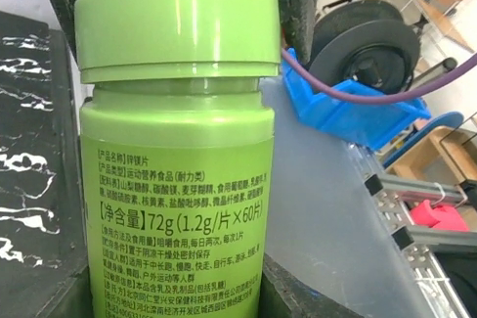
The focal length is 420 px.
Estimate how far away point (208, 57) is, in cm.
8.0
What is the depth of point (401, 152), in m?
2.077
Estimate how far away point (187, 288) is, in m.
0.098
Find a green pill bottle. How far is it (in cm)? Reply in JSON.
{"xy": [178, 38], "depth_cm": 7.9}
